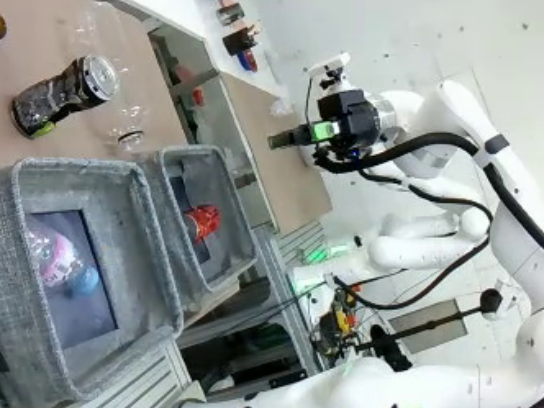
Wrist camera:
What distance is pixel (439, 256) from the camera at? -> 2.18 m.
I'd like to know which is nearer the camera: pixel (36, 246) or pixel (495, 302). -> Pixel (36, 246).
Does pixel (392, 246) lie farther from the camera than pixel (58, 181)? -> Yes.
